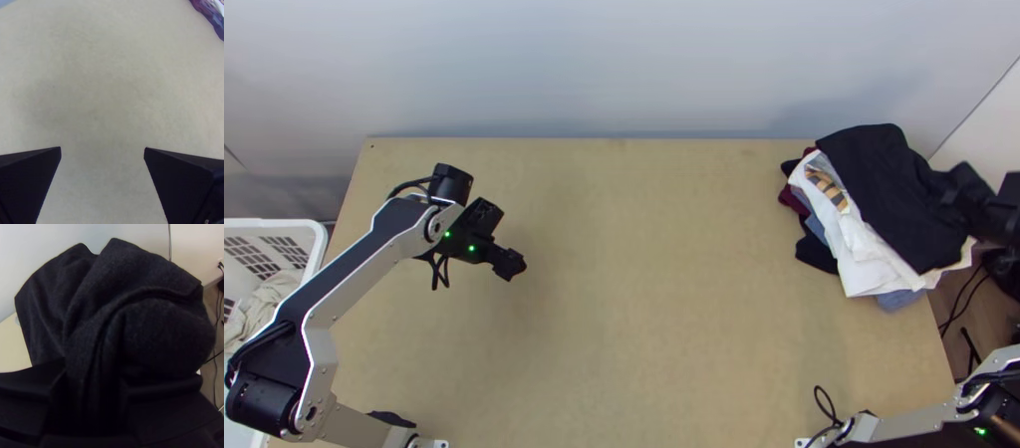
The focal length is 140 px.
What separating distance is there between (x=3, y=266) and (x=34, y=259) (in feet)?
0.375

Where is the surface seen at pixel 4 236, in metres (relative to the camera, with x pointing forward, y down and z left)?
(0.240, -0.276, 0.295)

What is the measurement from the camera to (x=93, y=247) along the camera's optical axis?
406 mm

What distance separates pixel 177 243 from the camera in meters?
0.513

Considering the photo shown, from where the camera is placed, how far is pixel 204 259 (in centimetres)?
68.9

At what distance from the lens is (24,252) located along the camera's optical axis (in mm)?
319

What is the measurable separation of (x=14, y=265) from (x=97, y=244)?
290mm

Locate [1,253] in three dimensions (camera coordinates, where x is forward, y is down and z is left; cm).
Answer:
(27.9, -24.6, 32.8)

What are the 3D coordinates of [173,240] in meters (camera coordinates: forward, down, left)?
(0.494, -0.410, -0.299)

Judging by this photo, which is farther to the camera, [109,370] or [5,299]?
[5,299]

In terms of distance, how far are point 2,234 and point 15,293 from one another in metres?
0.253

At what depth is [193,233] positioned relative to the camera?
472 millimetres

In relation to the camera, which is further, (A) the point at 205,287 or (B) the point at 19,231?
(A) the point at 205,287

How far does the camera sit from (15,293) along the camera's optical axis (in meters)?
0.440

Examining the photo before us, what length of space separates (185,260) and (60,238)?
67.5cm

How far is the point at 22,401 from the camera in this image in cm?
3.5

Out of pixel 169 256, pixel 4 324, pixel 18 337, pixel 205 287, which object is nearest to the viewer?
pixel 18 337

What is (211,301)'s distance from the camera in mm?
1096

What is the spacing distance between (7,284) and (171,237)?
2.303 ft

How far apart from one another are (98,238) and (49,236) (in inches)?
6.34

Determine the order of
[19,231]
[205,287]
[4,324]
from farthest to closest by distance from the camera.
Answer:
[205,287], [4,324], [19,231]

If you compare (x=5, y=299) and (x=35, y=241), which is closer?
(x=35, y=241)

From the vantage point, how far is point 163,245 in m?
0.501
